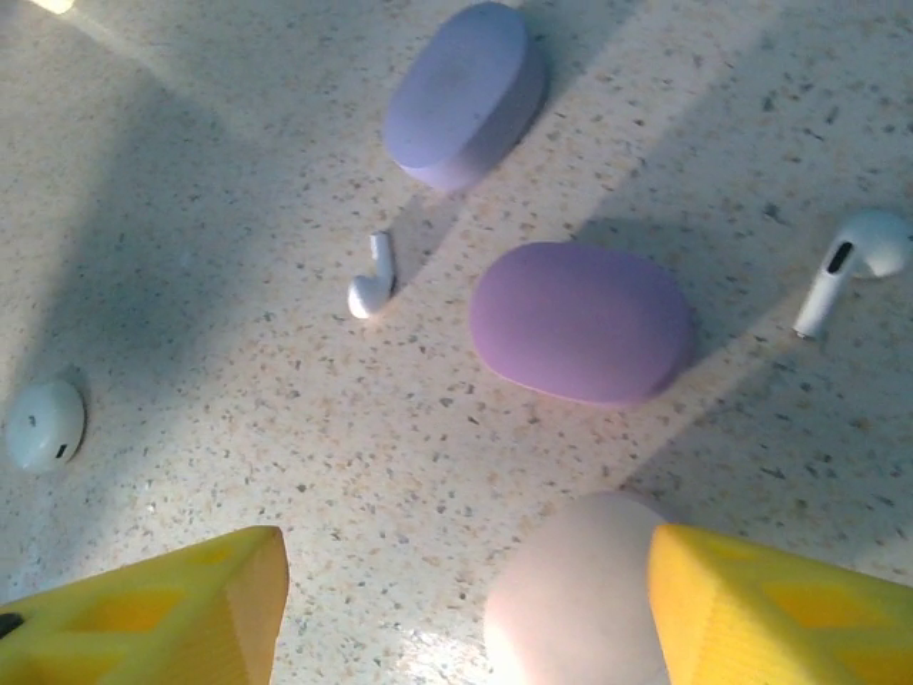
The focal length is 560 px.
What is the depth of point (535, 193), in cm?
18.4
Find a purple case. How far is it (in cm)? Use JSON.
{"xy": [467, 100], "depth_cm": 17.2}
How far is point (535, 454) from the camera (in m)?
0.169
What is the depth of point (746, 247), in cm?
14.9
